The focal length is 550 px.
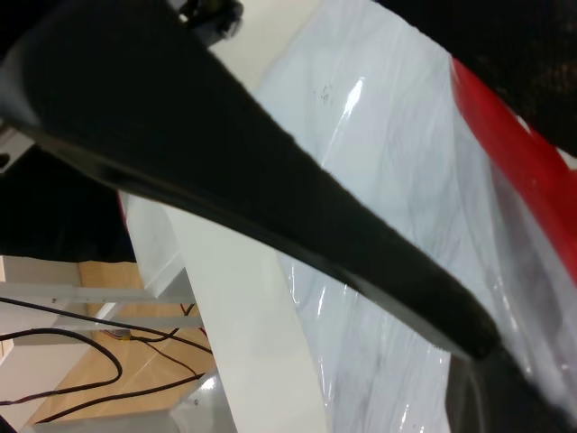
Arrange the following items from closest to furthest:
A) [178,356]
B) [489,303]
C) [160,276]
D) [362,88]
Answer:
[489,303]
[362,88]
[160,276]
[178,356]

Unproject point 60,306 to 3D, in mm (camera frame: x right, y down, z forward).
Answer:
(-354, 135, 878)

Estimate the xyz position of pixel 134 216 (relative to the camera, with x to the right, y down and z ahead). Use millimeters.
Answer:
(-299, -10, 1105)

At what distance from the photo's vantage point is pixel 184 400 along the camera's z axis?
0.841m

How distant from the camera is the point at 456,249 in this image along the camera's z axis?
258 mm

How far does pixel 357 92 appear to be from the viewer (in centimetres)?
31.3

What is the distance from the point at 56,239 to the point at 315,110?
96.3cm

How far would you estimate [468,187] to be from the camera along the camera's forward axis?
252 mm

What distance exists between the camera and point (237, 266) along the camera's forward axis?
14.69 inches

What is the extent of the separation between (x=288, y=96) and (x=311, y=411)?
7.56 inches

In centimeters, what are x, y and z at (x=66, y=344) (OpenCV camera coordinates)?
(-84.8, 48.1, 216.0)

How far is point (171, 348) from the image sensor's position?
165.3 cm

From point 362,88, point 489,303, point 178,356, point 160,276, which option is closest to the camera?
point 489,303

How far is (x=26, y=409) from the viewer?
80.20 inches

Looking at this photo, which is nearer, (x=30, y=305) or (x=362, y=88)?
(x=362, y=88)

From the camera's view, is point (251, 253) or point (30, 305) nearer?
point (251, 253)

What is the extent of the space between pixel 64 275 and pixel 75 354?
52.5 cm

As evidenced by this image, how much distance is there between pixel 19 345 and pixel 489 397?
2255 mm

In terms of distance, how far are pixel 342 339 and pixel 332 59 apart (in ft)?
0.537

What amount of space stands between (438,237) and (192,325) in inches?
36.76

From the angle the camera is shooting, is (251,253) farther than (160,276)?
No

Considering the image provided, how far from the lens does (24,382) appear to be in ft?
7.276

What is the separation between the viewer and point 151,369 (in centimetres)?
173.1
